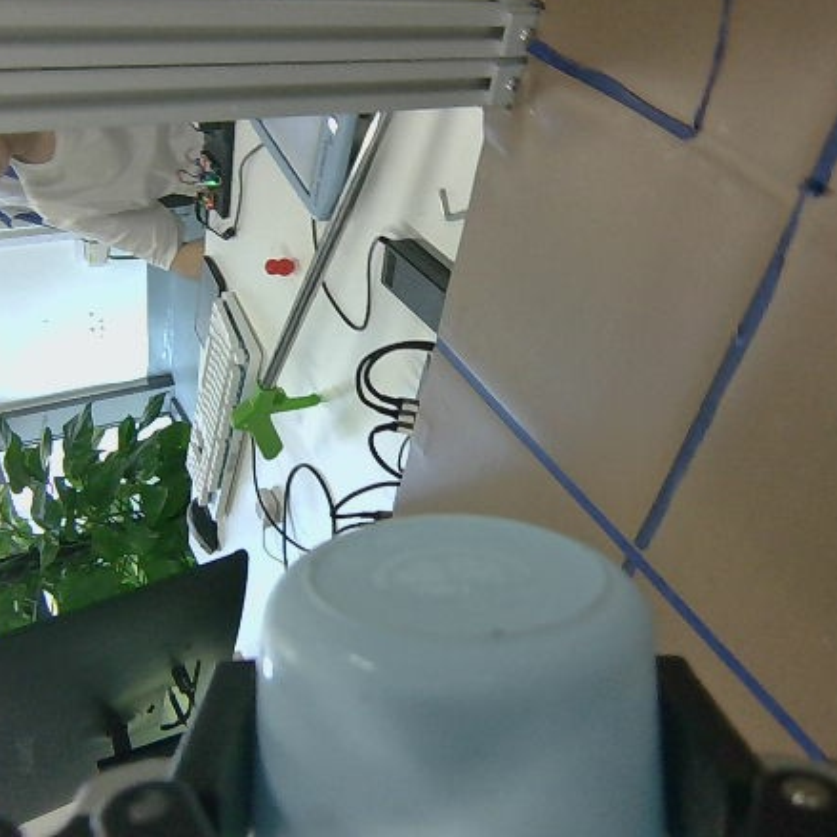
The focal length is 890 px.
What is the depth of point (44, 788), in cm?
113.7
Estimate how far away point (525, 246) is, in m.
0.595
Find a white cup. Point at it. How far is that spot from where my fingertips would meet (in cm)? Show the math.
Where the fingertips would meet: at (446, 698), depth ≈ 16.0 cm
White cup: at (460, 675), depth ≈ 10.6 cm
Ahead = object depth - fingertip depth = 10.6 - 16.0 = -5.4 cm
Right of the fingertips ≈ -0.2 cm
Down from the fingertips ≈ -2.2 cm
Straight-line distance = √(ahead² + right² + down²) = √((-5.4)² + (-0.2)² + (-2.2)²) = 5.8 cm
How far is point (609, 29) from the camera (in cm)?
49.6
